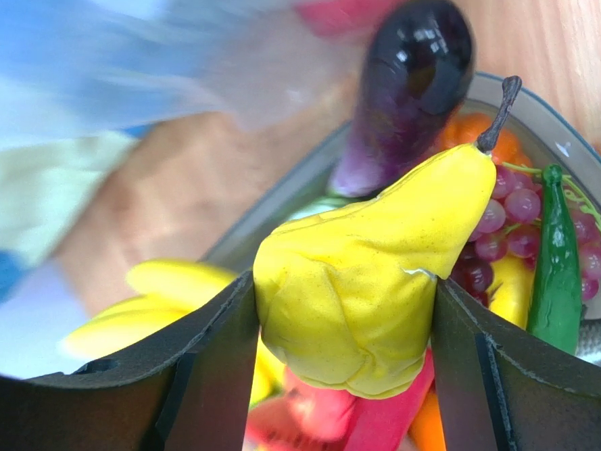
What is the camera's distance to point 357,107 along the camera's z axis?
0.20m

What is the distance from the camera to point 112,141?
368 mm

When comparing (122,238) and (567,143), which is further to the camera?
(122,238)

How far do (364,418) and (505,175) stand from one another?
150mm

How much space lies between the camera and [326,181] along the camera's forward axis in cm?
29.5

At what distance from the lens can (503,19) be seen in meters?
0.27

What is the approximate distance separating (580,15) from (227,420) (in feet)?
0.96

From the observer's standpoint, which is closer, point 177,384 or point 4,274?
point 177,384

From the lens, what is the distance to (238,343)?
11.4cm

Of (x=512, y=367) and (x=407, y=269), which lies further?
(x=407, y=269)

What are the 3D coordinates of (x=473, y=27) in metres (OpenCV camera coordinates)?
(0.114, -0.131, 0.278)

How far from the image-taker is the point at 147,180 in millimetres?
458

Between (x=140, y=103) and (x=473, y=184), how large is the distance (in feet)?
0.93

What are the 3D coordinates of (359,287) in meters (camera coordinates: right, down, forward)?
(0.017, 0.018, 0.127)

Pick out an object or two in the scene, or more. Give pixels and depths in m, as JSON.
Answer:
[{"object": "yellow pear", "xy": [370, 270], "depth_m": 0.127}, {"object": "green pepper", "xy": [558, 270], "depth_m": 0.208}, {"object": "eggplant", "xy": [410, 88], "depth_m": 0.165}]

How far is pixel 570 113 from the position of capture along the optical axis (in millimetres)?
269

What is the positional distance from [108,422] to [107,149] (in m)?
0.36

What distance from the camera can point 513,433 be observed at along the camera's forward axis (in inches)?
2.72
